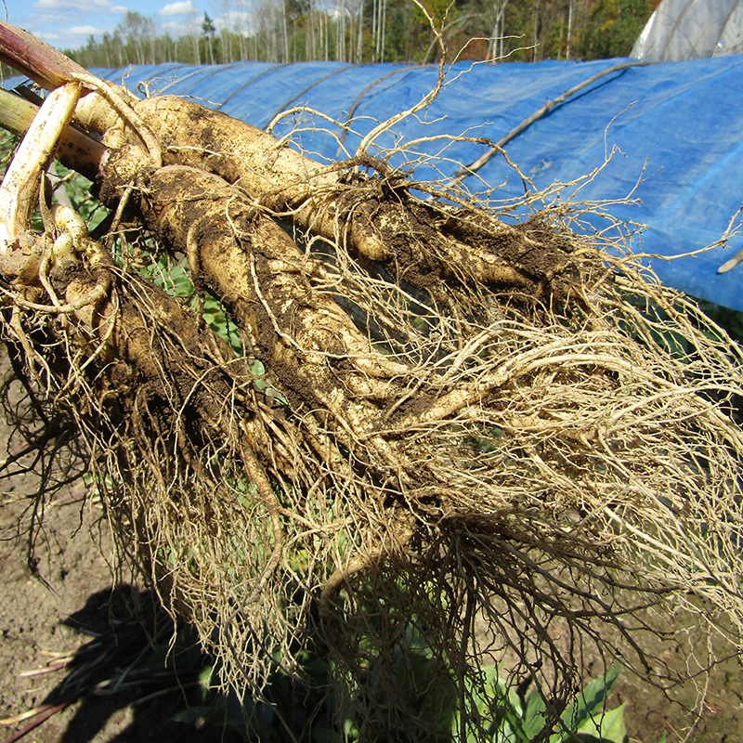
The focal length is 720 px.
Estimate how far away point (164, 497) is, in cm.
97.0
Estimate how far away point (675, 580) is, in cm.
80.5
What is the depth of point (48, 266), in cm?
94.5
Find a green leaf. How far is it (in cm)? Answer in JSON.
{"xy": [589, 702], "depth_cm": 104.8}
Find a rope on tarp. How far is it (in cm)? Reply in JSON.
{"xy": [532, 119], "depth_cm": 185.5}
